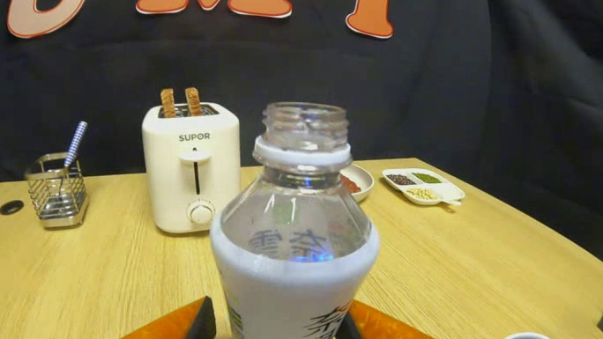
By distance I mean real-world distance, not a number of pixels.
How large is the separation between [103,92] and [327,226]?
620mm

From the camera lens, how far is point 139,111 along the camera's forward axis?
0.538 metres

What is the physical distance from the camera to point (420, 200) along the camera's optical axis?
0.503 metres

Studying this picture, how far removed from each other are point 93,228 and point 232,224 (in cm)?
33.4

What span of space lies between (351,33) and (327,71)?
143 millimetres

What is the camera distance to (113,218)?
33.4cm

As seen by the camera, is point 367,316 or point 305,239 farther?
point 367,316

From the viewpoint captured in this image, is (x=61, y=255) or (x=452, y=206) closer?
(x=61, y=255)

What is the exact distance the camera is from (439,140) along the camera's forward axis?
916mm

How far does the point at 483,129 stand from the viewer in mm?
993

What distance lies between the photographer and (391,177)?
60.6 centimetres

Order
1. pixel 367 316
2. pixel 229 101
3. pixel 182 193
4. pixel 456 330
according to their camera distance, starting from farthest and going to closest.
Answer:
pixel 229 101
pixel 182 193
pixel 456 330
pixel 367 316

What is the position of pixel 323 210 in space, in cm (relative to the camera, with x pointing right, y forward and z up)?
(0.7, 9.1, -1.5)

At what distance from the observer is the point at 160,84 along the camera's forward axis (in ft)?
1.756

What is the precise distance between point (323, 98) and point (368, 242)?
25.35 inches

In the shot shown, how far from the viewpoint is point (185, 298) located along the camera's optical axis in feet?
0.748

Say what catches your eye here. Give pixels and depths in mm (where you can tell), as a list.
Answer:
- wooden table (56, 286): 190 mm
- uncapped clear bottle (290, 277)
- white toaster (190, 167): 303 mm
- wire holder (56, 191)

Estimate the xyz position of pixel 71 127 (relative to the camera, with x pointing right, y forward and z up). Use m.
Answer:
(-0.499, 0.483, 0.116)
